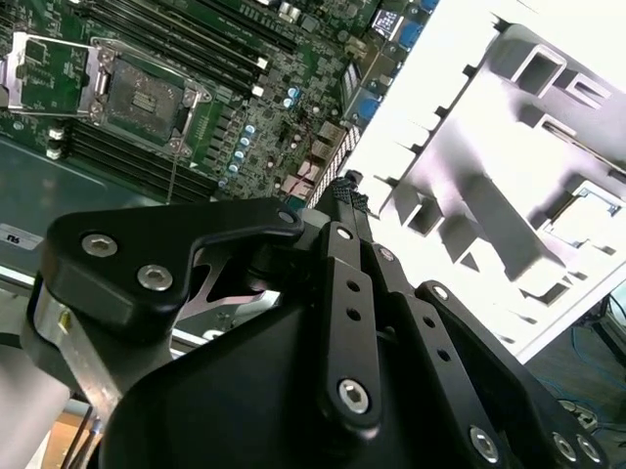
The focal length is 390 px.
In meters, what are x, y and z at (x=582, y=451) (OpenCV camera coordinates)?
(0.055, 0.044, 0.077)

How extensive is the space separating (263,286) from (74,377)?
1.91 inches

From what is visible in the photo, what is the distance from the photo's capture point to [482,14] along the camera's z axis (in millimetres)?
307

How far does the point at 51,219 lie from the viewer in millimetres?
305

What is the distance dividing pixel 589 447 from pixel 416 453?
0.136 ft

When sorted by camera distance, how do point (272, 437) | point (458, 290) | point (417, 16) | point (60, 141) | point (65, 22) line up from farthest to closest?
point (458, 290) > point (60, 141) > point (65, 22) > point (417, 16) > point (272, 437)

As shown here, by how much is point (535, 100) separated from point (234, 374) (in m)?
0.368

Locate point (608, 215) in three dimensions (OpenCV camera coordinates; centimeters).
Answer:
(29.0, -1.7, 37.4)

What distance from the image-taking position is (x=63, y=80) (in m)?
0.327

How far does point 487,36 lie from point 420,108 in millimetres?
76

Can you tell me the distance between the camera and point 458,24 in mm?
312

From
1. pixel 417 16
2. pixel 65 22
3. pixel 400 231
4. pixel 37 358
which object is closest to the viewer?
pixel 37 358

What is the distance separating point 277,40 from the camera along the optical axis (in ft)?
0.993

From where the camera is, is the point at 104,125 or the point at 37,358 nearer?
the point at 37,358

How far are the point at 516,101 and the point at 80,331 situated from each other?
371 millimetres

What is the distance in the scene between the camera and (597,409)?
187.2cm

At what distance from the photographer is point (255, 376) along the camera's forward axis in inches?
2.64

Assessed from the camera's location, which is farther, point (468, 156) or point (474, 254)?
point (474, 254)

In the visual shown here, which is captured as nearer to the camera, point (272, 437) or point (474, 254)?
point (272, 437)

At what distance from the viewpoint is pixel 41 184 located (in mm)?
332

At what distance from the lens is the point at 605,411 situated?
73.78 inches

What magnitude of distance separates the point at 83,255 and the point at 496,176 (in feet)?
1.247

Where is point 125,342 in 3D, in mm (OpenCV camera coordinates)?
(-34, 20, 71)
